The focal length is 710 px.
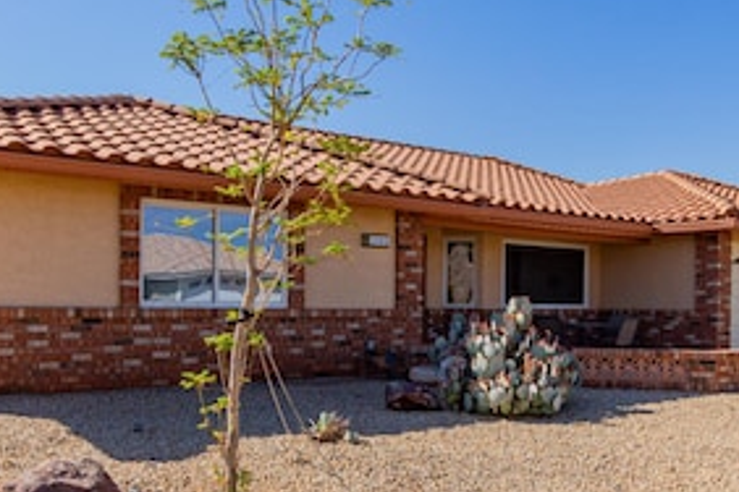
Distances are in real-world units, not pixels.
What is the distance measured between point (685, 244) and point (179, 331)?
35.0 ft

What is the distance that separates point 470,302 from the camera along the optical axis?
1444cm

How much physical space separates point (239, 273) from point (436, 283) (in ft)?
15.8

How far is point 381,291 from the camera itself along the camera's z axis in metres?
11.7

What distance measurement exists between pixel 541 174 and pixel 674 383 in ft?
32.1

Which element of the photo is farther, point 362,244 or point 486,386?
point 362,244

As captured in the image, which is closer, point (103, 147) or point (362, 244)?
point (103, 147)

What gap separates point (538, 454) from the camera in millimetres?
6566

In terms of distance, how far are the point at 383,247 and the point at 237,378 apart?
6.82 meters

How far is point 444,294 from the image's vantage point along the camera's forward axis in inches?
560

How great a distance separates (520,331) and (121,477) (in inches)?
224

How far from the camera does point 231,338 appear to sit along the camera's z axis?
515cm

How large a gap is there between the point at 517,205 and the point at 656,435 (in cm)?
635

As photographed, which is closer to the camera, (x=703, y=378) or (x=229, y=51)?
(x=229, y=51)

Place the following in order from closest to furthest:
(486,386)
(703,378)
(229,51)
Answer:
1. (229,51)
2. (486,386)
3. (703,378)

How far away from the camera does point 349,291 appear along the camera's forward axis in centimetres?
1138

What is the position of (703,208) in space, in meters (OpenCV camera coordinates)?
(7.13, -0.76, 14.77)

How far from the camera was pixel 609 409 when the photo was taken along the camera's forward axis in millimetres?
8986

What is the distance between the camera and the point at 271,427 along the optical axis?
25.1ft

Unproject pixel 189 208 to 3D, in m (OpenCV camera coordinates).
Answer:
(-2.53, -0.49, 10.30)

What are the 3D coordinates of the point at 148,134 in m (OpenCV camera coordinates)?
(-3.27, -1.61, 10.94)

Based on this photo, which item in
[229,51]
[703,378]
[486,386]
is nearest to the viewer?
[229,51]

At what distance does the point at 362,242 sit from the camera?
37.9 ft
